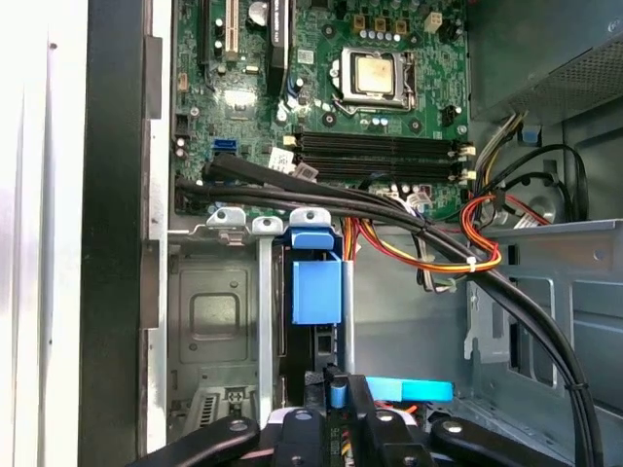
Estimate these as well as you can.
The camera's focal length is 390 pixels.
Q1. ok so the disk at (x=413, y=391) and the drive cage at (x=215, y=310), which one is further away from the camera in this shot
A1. drive cage

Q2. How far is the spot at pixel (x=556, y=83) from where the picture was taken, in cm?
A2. 27.2

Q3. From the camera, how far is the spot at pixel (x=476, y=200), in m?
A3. 0.301

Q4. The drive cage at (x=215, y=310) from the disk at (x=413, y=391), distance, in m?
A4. 0.181

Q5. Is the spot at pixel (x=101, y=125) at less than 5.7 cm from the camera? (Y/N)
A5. N

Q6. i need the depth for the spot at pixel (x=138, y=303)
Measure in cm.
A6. 13.2

